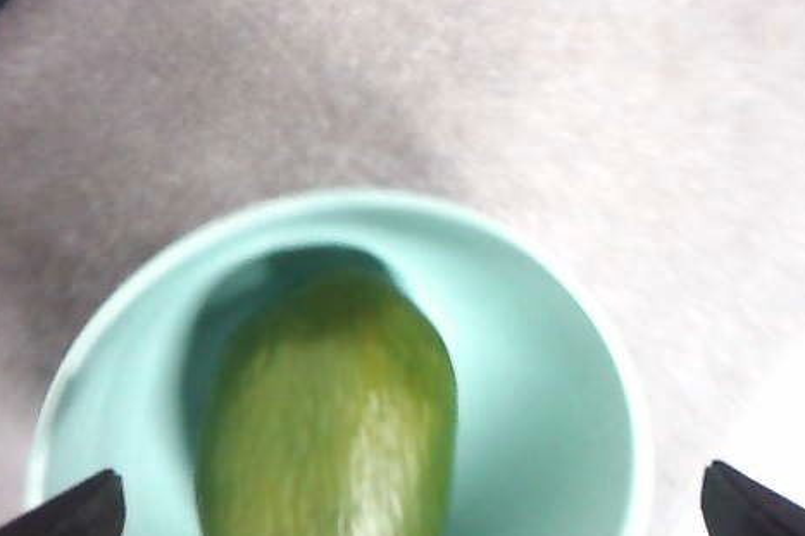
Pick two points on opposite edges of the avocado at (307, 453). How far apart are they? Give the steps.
True span ≈ 5.5 cm
Edge pixels: (200, 443), (450, 468)
Span in the image = √((450 − 200)² + (468 − 443)²) = 251 px
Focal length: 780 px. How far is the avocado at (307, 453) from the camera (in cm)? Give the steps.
Depth = focal length × true span ÷ span in the image = 780 × 5.5 ÷ 251 = 17.1 cm
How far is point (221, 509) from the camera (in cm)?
16.6
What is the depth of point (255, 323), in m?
0.166
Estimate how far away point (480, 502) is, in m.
0.202
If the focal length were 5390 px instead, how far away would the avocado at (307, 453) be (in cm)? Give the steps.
Depth = focal length × true span ÷ span in the image = 5390 × 5.5 ÷ 251 = 118.1 cm
